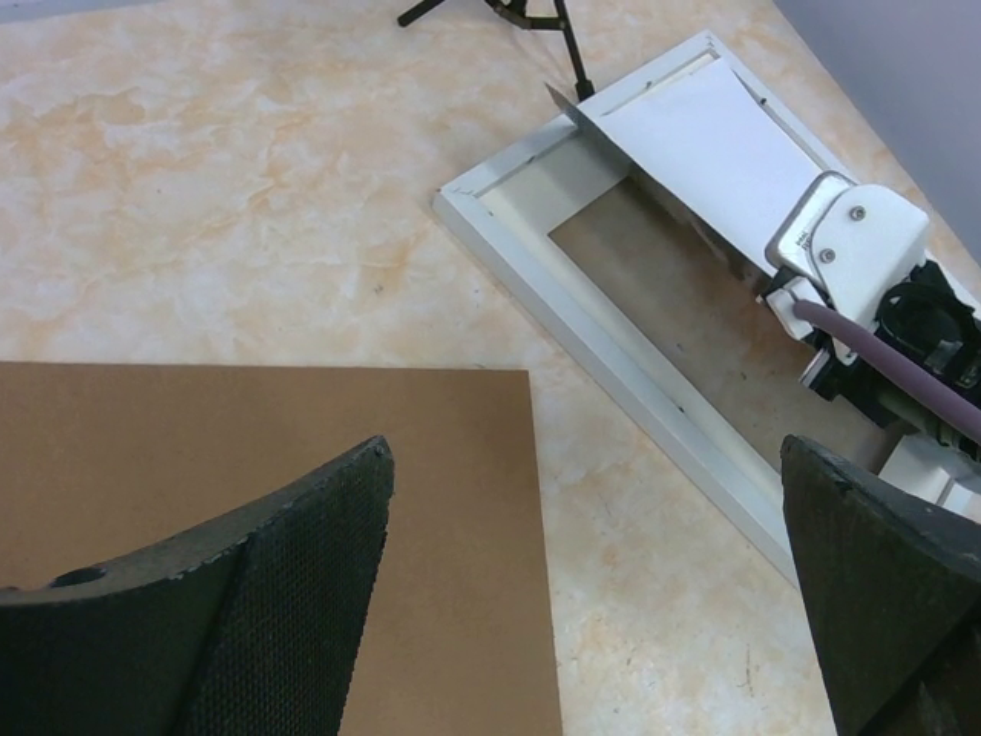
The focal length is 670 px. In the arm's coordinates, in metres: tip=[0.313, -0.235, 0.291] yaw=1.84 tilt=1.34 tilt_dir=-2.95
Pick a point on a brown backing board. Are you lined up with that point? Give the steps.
Brown backing board: pixel (104, 453)
Going straight down, the gripper lands at: (433, 599)
Error right in the image ≈ -0.181 m
Error up in the image ≈ 0.065 m
Image right, in the arm's axes = (cos(yaw), sin(yaw)) = (cos(1.84), sin(1.84)) = (-0.266, 0.964)
Image up, in the arm's axes = (-sin(yaw), cos(yaw)) = (-0.964, -0.266)
Move = error right × image right + error up × image up = -0.181 × (-0.266, 0.964) + 0.065 × (-0.964, -0.266) = (-0.015, -0.192) m
Target = tip + move = (0.313, -0.235) + (-0.015, -0.192) = (0.298, -0.427) m
Length of the move = √((-0.015)² + (-0.192)²) = 0.193 m
Lined up (within 0.02 m)? 0.193 ≥ 0.02, so no
